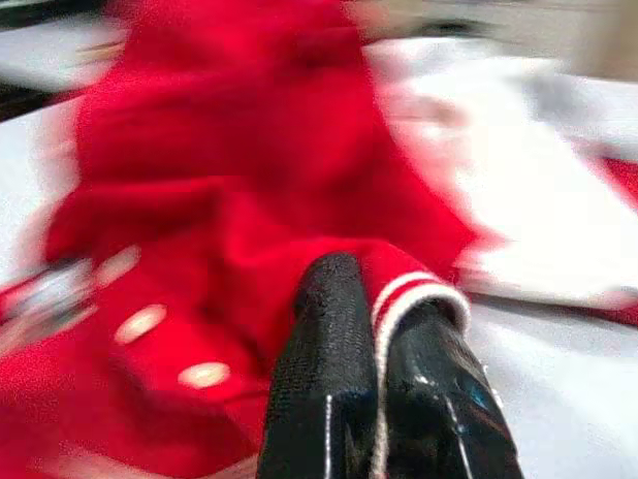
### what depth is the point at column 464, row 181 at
It's roughly 239 mm from the lens.

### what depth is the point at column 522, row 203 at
It's roughly 228 mm from the lens.

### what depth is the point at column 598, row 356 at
It's roughly 189 mm from the lens.

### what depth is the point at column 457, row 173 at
It's roughly 246 mm from the lens.

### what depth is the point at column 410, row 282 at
It's roughly 73 mm from the lens.

